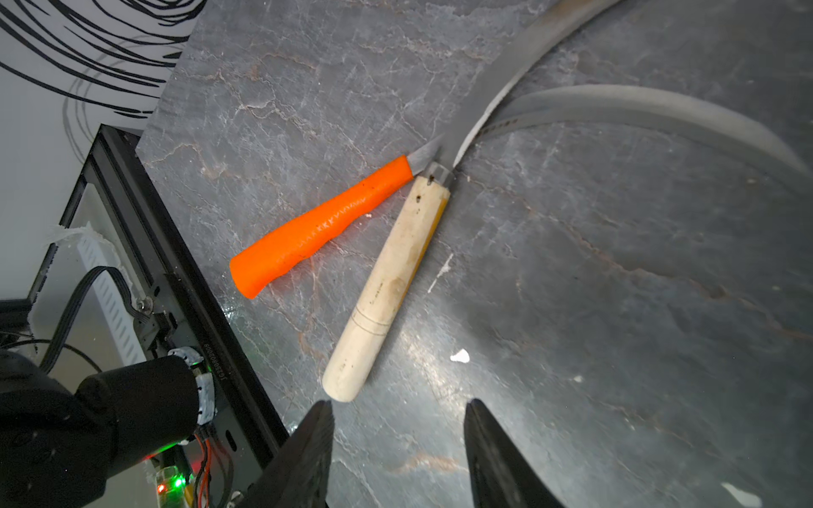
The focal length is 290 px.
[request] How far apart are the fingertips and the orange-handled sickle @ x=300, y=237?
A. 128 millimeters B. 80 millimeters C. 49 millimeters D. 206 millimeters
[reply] A
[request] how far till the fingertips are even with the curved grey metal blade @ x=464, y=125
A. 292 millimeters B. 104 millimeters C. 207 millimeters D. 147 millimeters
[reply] B
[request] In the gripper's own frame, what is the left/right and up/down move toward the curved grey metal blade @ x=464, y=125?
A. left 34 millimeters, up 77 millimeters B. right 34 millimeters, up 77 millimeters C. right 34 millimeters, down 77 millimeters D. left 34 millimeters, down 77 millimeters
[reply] B
